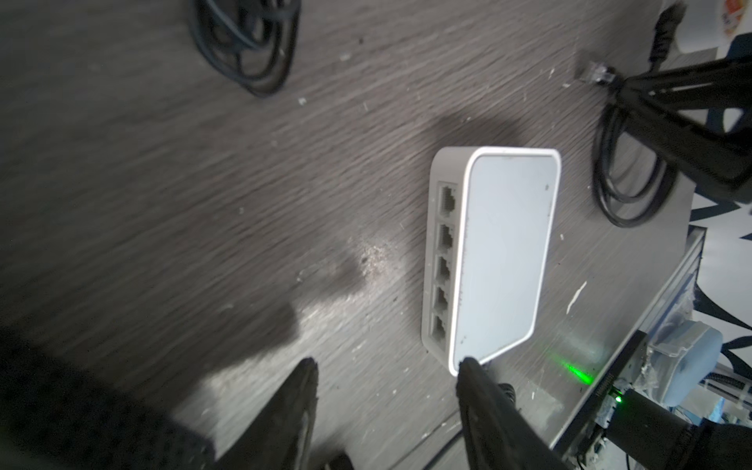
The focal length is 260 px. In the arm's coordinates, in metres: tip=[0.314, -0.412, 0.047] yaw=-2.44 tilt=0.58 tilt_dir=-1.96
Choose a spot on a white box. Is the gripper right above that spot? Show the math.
White box: at (504, 243)
Going straight down, the gripper lands at: (349, 332)
Error right in the image ≈ 0.069 m
Error up in the image ≈ 0.036 m
Image right, in the arm's axes = (cos(yaw), sin(yaw)) = (cos(-2.44), sin(-2.44)) = (-0.764, -0.645)
Image up, in the arm's axes = (-sin(yaw), cos(yaw)) = (0.645, -0.764)
Move = error right × image right + error up × image up = 0.069 × (-0.764, -0.645) + 0.036 × (0.645, -0.764) = (-0.029, -0.072) m
Goal = tip + move = (0.314, -0.412) + (-0.029, -0.072) = (0.285, -0.484) m
Distance to move = √((-0.029)² + (-0.072)²) = 0.078 m
Lined up (within 0.02 m)? 0.078 ≥ 0.02, so no
